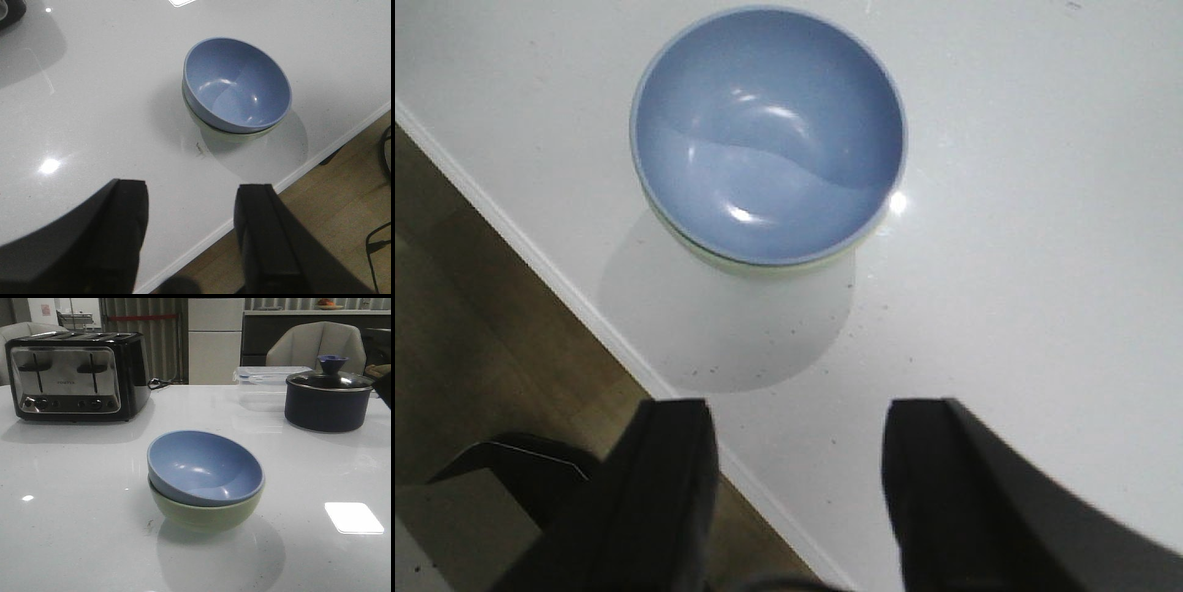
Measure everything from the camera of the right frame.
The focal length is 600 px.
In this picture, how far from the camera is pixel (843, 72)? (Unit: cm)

Approximately 32.4 cm.

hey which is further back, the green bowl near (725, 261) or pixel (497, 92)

Pixel (497, 92).

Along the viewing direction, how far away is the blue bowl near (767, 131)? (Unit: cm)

Approximately 35.0 cm.

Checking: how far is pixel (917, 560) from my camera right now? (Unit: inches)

Approximately 3.5 in.

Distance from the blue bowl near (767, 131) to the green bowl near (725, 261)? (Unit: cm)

Approximately 10.1 cm.

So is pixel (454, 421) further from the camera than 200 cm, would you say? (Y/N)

N.

